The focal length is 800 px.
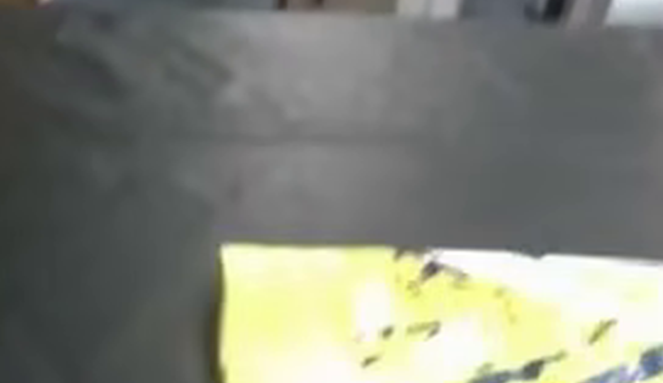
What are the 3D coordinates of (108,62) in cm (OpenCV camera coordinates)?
(-15.0, -8.6, 53.6)

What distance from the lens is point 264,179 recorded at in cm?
43.4

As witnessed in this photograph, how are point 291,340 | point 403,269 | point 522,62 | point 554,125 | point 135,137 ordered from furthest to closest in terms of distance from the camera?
point 522,62, point 554,125, point 135,137, point 403,269, point 291,340

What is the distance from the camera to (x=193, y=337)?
32.0 cm

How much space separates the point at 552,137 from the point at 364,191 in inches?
5.76

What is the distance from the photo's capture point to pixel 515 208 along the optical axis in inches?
17.33

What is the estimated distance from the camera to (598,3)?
1698 millimetres

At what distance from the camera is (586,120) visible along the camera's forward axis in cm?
54.3

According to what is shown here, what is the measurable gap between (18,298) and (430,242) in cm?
19.7

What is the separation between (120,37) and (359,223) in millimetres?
260

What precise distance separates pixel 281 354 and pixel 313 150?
0.194 m

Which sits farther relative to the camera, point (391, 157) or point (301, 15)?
point (301, 15)

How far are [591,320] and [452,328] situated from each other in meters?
0.055

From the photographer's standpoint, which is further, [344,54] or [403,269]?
[344,54]

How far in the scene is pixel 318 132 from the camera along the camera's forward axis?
487 mm

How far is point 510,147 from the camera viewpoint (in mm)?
501

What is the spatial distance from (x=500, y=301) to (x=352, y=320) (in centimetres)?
6.2

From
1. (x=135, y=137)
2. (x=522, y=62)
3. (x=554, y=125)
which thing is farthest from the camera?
(x=522, y=62)

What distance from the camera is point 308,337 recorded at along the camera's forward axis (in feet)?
0.998

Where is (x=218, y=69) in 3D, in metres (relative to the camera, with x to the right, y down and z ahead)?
(-0.077, -0.080, 0.545)

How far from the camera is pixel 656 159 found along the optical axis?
1.664 ft

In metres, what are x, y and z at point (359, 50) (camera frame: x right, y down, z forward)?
(0.018, -0.100, 0.600)

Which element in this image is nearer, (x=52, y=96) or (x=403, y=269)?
(x=403, y=269)
